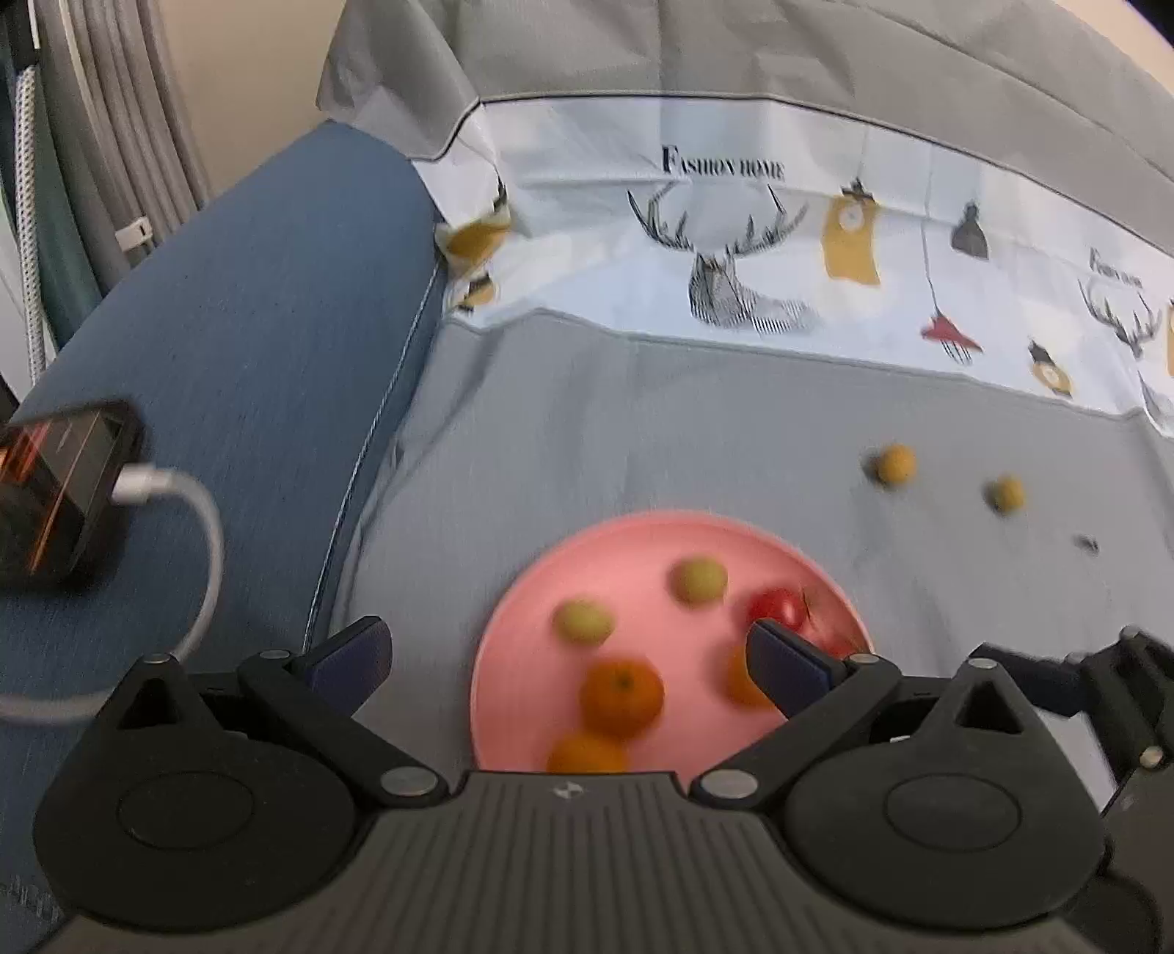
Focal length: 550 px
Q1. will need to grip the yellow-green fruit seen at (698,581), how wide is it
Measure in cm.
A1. 3.0 cm.

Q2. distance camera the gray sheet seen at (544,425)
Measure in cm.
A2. 35.6 cm.

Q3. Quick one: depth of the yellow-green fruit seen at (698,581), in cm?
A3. 27.5 cm.

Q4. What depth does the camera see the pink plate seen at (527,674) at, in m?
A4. 0.248 m.

